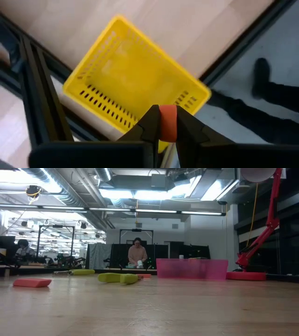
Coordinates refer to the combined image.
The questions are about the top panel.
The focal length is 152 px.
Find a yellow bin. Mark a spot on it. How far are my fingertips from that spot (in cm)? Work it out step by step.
Where the fingertips would meet: pixel (164, 111), depth ≈ 11.0 cm
Yellow bin: pixel (133, 81), depth ≈ 24.3 cm
Ahead = object depth - fingertip depth = 24.3 - 11.0 = 13.3 cm
Right of the fingertips ≈ -3.8 cm
Down from the fingertips ≈ -2.5 cm
Distance = √(ahead² + right² + down²) = √(13.3² + (-3.8)² + (-2.5)²) = 14.1 cm
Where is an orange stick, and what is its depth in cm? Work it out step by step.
Pixel: (168, 116)
Opposite edges: (167, 105), (167, 141)
Size in pixels = 141 - 105 = 36 px
Actual size ≈ 2.2 cm
Distance = focal length × actual size / size in pixels = 152 × 2.2 / 36 = 9.3 cm
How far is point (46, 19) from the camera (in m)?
0.212
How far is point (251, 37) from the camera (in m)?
0.246
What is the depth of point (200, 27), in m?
0.236
